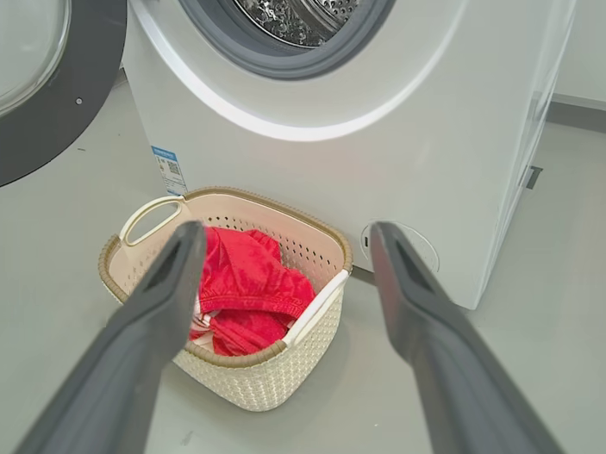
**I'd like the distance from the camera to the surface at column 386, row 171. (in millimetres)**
490 millimetres

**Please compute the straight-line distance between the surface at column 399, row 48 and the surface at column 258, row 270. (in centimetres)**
29.1 centimetres

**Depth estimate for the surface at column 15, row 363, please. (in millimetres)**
558 millimetres

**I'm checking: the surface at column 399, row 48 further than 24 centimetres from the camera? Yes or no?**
yes

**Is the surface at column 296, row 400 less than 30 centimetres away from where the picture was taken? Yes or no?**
no

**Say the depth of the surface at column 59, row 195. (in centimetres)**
87.1 centimetres

